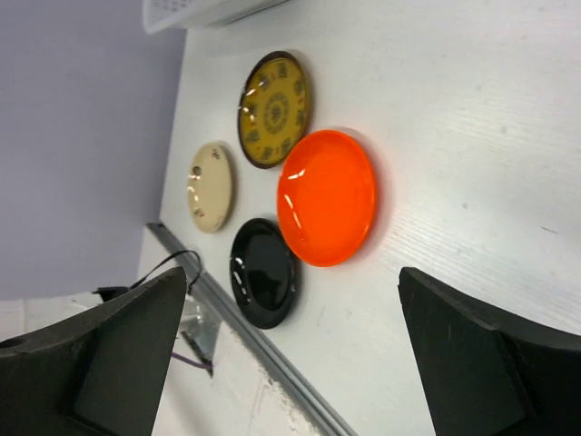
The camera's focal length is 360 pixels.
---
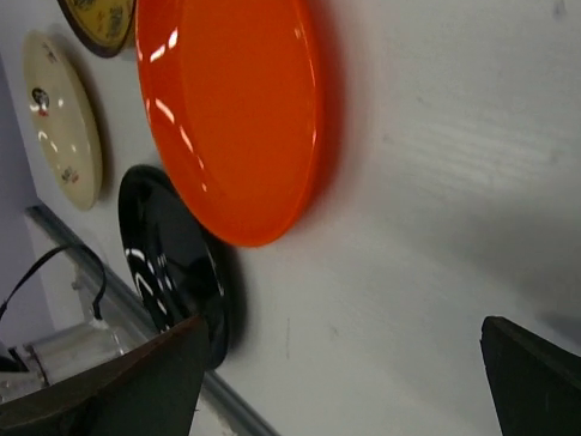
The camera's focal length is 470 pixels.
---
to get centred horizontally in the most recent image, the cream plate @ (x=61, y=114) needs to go right.
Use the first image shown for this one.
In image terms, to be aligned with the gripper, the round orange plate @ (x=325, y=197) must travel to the left.
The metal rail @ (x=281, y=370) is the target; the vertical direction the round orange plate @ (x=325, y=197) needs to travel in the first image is down.
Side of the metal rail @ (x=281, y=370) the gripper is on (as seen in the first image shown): right
